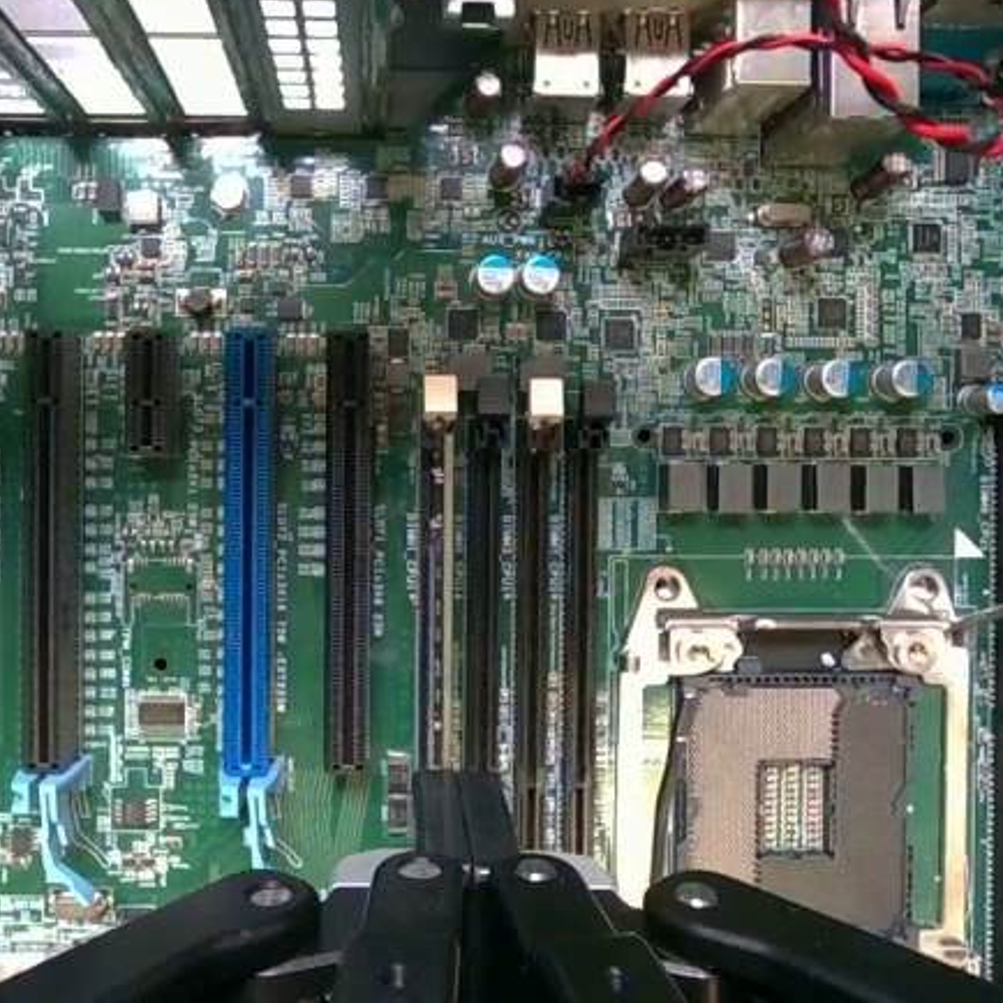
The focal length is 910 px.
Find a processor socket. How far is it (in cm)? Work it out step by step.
Pixel: (793, 761)
Edge pixels: (618, 766), (969, 766)
Size in pixels = 969 − 618 = 351 px
Real size ≈ 7.7 cm
Distance from the camera = focal length × real size ÷ size in pixels = 910 × 7.7 ÷ 351 = 20.0 cm
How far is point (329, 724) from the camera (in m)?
0.187
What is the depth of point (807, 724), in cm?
19.3
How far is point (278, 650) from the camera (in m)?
0.193
